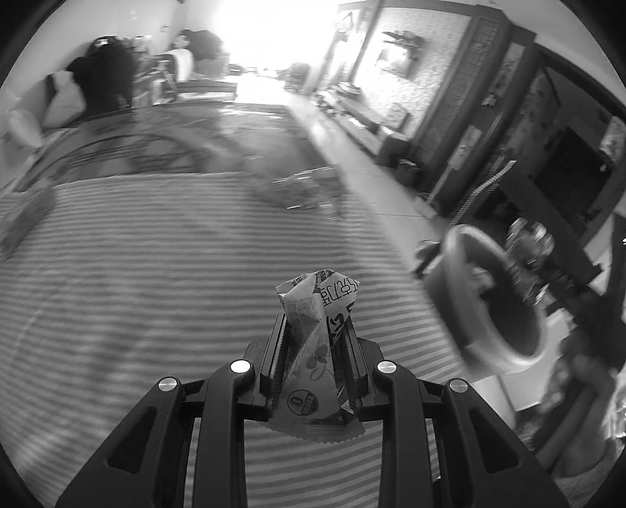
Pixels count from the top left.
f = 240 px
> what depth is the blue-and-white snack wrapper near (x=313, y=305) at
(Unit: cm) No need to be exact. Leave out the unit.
10
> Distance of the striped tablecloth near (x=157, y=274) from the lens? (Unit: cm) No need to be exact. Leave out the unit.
20
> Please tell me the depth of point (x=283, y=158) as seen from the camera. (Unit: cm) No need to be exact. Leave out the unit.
42
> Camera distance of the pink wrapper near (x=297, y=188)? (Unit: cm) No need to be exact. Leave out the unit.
30
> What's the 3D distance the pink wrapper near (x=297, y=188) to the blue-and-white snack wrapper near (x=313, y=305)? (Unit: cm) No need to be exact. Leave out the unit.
23
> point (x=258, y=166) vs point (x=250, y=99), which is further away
point (x=250, y=99)
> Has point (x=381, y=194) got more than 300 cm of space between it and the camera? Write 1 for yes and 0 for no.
0
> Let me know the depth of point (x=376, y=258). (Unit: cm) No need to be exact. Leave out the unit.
31
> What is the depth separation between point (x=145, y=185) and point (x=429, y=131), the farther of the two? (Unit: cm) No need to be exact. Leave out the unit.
177
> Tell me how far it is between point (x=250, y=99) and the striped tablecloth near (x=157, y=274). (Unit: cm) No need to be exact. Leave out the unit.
378
